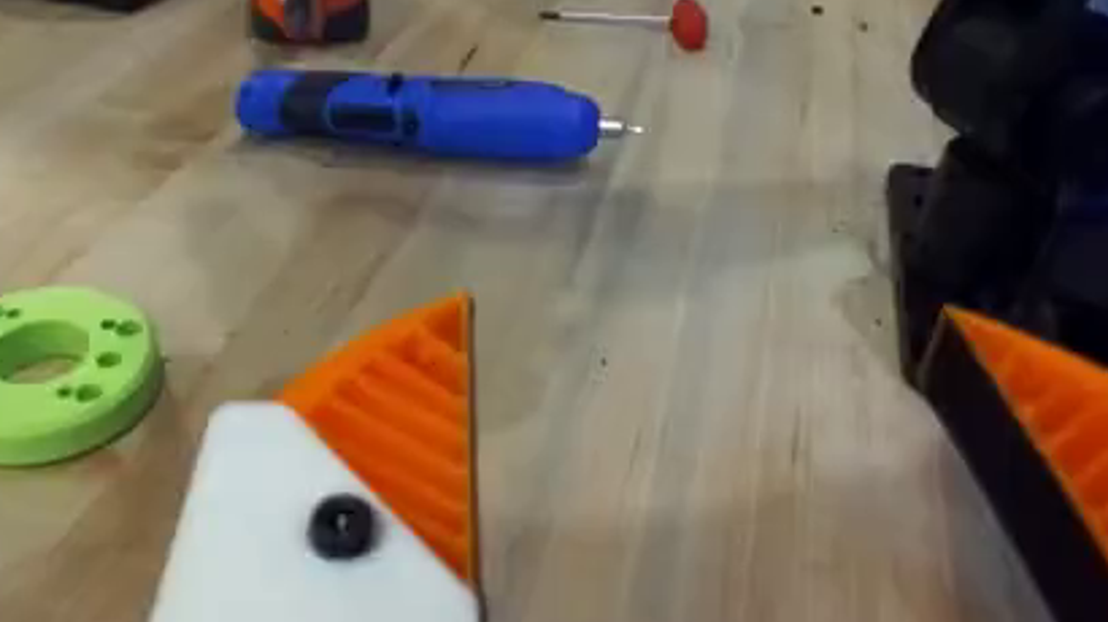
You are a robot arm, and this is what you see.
the blue screwdriver located at 420,114 camera depth: 54 cm
the blue screwdriver located at 420,114 maximum length: 20 cm
the blue screwdriver located at 420,114 breadth: 4 cm
